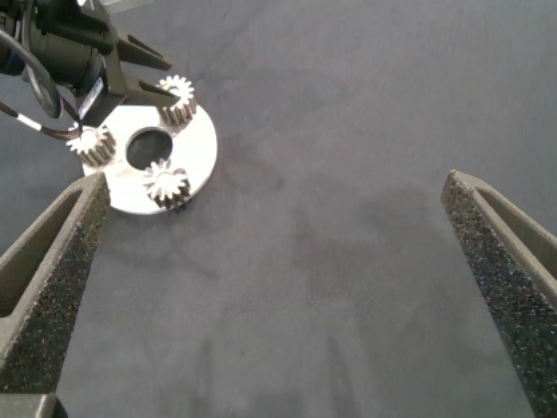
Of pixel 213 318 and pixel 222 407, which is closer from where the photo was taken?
pixel 222 407

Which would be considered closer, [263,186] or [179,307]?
[179,307]

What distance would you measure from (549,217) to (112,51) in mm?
402

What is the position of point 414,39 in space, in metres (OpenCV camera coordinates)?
(0.146, -0.184, 0.482)

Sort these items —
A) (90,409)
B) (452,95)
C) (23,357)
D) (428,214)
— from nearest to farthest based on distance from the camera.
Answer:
(23,357)
(90,409)
(428,214)
(452,95)

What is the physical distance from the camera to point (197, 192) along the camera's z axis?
16.46 inches

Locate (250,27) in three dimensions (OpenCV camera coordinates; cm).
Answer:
(-3.3, -20.7, 49.0)

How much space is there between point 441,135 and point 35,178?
1.350ft

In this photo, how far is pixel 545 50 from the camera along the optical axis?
1.561 feet

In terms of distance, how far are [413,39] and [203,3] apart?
0.243m

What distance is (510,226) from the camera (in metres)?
0.110

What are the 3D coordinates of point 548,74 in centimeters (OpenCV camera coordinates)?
(27.2, -13.7, 46.5)

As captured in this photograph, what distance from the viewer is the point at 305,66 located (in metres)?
0.470

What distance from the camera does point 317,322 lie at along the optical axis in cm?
37.6

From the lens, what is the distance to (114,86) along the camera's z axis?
0.322m

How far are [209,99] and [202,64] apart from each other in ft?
0.156

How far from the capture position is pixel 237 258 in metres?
0.395

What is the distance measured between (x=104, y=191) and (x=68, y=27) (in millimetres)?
237

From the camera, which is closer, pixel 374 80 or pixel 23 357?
pixel 23 357

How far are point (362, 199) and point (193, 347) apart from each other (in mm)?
204

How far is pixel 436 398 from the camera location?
1.171 feet

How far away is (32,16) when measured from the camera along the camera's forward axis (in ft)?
0.902

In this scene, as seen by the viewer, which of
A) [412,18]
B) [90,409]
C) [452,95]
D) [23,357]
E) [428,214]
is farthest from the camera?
[412,18]
